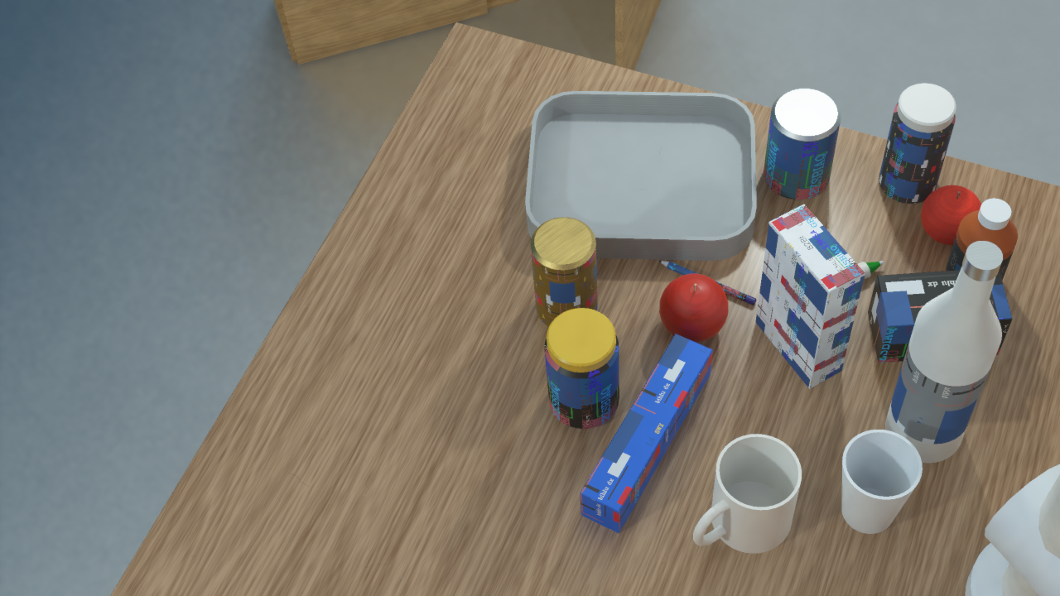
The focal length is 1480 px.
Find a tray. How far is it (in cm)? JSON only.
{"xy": [646, 172], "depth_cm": 167.7}
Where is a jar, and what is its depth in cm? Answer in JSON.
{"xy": [582, 367], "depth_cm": 140.1}
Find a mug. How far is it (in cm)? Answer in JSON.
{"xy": [754, 484], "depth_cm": 145.2}
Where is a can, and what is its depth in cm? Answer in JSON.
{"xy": [563, 267], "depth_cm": 146.7}
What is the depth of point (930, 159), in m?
1.57
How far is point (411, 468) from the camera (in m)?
1.49
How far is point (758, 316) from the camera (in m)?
1.54
